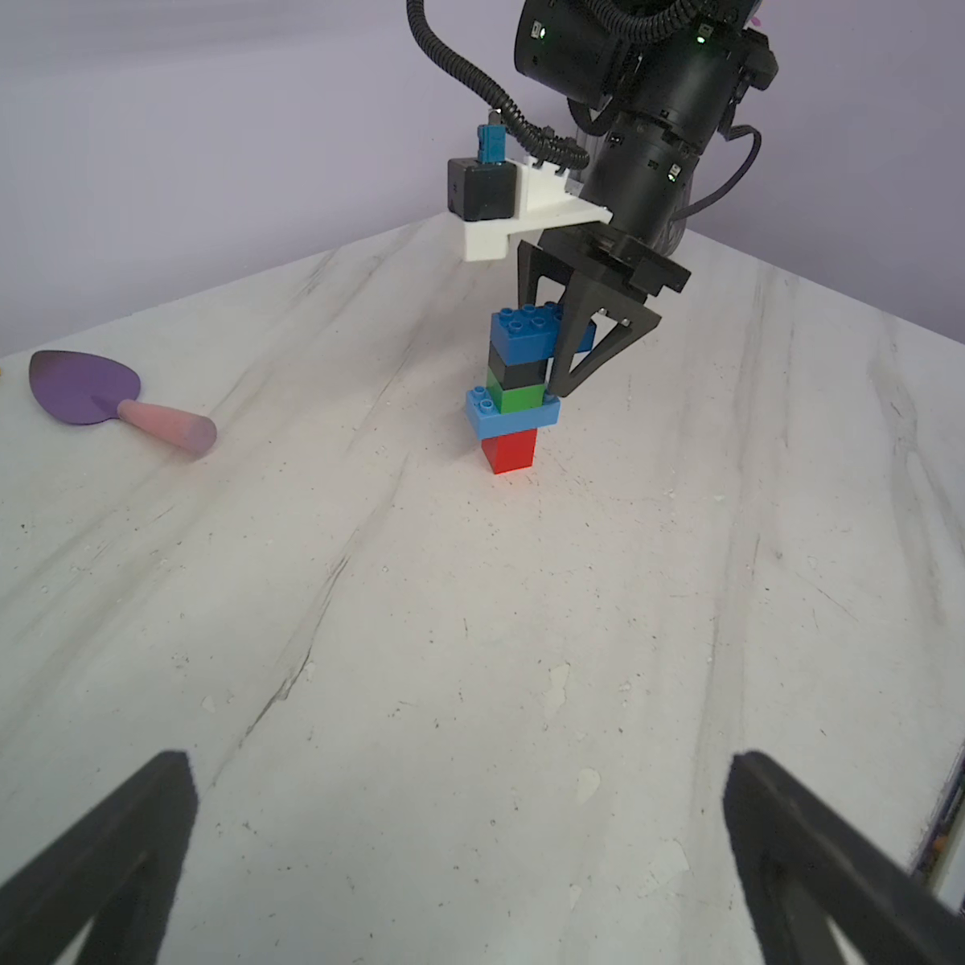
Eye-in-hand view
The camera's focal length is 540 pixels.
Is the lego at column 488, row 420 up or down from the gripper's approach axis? down
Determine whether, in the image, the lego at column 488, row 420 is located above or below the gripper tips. above
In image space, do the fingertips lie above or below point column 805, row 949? above
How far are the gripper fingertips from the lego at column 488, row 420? 30.2 cm
